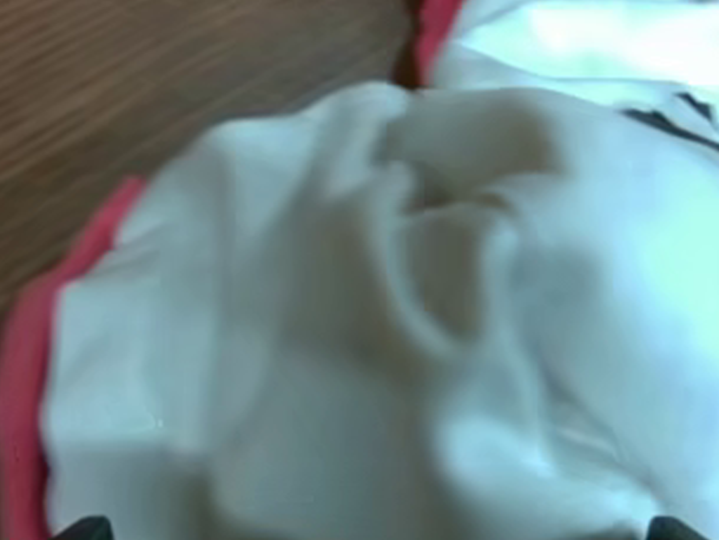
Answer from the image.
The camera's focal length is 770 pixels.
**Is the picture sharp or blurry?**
Blurry

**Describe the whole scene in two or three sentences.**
A crumpled piece of white or pale fabric with red trim along its edge fills most of the view. It lies on a dark brown surface that looks like wood, and a bit more white material with dark markings shows at the upper right. Small dark tips, likely of the gripper, poke in at the bottom corners.

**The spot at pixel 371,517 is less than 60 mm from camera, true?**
No.

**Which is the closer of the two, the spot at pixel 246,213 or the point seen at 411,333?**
point seen at 411,333

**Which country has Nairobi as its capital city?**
Kenya

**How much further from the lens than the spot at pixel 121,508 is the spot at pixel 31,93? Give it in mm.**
63

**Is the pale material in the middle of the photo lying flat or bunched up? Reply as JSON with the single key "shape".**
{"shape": "bunched up"}

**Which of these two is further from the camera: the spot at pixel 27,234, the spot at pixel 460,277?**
spot at pixel 27,234

